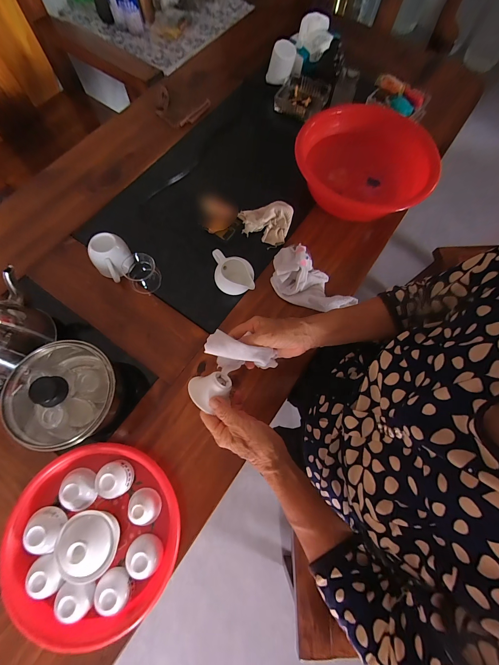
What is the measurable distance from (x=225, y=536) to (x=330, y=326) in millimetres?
1026

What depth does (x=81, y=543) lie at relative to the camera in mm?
373

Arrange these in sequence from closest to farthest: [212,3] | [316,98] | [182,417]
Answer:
[182,417], [316,98], [212,3]

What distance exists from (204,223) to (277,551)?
45.64 inches

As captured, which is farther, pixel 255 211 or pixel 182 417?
pixel 255 211

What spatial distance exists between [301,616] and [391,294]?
2.631 feet

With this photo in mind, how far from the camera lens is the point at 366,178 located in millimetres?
637

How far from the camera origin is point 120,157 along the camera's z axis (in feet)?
2.213

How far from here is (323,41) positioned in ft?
2.532

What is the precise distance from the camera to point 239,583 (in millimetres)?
965

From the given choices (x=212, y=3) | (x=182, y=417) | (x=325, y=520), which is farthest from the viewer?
(x=212, y=3)

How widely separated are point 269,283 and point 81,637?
0.624m

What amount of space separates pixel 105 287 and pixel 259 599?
114.6 centimetres

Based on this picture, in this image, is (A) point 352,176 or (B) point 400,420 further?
(A) point 352,176

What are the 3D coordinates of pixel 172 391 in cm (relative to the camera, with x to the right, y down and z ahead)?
(-14.4, 11.1, 51.0)

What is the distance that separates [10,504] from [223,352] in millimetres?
446

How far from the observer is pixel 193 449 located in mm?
481

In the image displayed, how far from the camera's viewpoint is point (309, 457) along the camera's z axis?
405 millimetres

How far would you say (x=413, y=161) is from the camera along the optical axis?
62.8 cm

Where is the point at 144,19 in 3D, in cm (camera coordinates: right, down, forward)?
(-40.3, -119.9, 104.0)

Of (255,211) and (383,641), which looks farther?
(255,211)

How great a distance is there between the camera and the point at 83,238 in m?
0.602

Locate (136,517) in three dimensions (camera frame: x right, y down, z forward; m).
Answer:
(-0.174, 0.283, 0.415)
